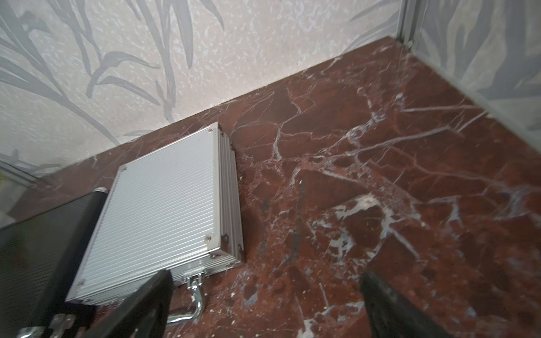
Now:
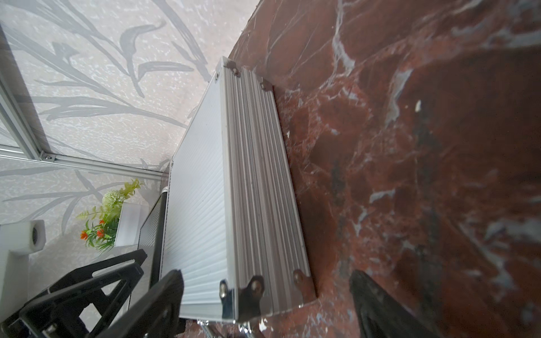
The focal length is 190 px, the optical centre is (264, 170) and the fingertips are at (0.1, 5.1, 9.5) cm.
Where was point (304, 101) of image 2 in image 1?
[254, 164]
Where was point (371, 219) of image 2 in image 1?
[278, 222]
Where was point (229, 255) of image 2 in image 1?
[216, 221]
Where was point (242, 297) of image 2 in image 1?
[221, 240]
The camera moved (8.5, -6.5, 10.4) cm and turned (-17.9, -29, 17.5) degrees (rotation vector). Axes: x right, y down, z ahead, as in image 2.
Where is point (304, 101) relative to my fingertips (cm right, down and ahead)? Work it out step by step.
Match in image 1: (254, 164)
Lens distortion: small
With the camera's turn undone = (254, 164) rotated by (17.9, 29, -17.5) degrees = (346, 85)
Disparity in x = 346 - 304 = 42 px
Pixels from centre = 346 - 264 = 82 px
Depth = (focal length · move right - pixels from centre · move ahead) / disparity = (190 · 8.5 - 82 · 10.4) / 42 = (1615 - 852.8) / 42 = 762.2 / 42 = 18.1 cm
Right of the camera ≈ 3.9 cm
Down from the camera ≈ -6.1 cm
From the fingertips = (right, down, depth) - fingertips = (3.9, -6.1, 18.1) - (0.1, 5.1, 9.5) = (3.8, -11.2, 8.6) cm
Would the fingertips close on that exact spot? no
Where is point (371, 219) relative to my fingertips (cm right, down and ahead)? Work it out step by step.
Match in image 1: (278, 222)
Lens distortion: small
With the camera's turn undone = (278, 222) rotated by (17.9, 29, -17.5) degrees = (394, 141)
Disparity in y = 141 - 219 = -78 px
Pixels from centre = 141 - 170 = -29 px
Depth = (focal length · move down - pixels from centre · move ahead) / disparity = (190 · (-6.5) - (-29) · 10.4) / (-78) = (-1235 - (-301.6)) / (-78) = -933.4 / (-78) = 12.0 cm
Right of the camera ≈ 6.8 cm
Down from the camera ≈ 2.9 cm
From the fingertips = (right, down, depth) - fingertips = (6.8, 2.9, 12.0) - (0.1, 5.1, 9.5) = (6.7, -2.2, 2.5) cm
Would the fingertips close on that exact spot? no
